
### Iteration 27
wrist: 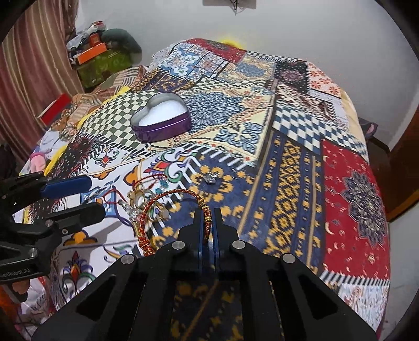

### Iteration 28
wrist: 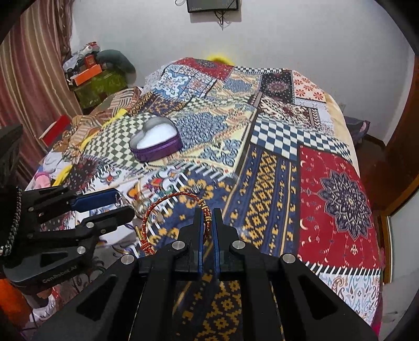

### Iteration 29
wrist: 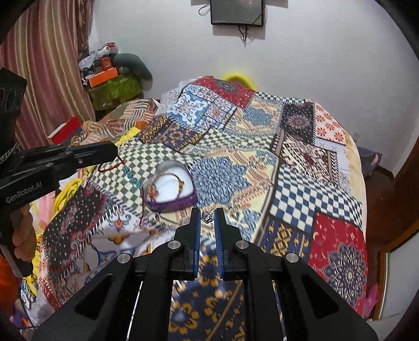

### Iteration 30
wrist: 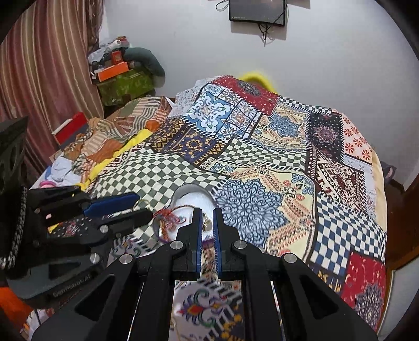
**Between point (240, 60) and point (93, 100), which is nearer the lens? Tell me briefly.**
Looks like point (240, 60).

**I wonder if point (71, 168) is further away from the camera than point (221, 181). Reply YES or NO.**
YES

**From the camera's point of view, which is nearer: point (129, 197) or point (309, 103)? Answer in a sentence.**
Point (129, 197) sits closer.

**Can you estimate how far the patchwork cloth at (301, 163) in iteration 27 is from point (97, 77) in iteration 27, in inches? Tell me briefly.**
Just about 67.7in.

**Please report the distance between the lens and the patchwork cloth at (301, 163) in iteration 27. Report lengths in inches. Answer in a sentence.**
It's 7.1in away.

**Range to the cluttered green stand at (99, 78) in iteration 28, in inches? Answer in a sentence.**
I'd say 43.3in.

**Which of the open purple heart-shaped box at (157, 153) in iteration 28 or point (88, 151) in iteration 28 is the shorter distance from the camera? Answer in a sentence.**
The open purple heart-shaped box at (157, 153) in iteration 28 is in front.

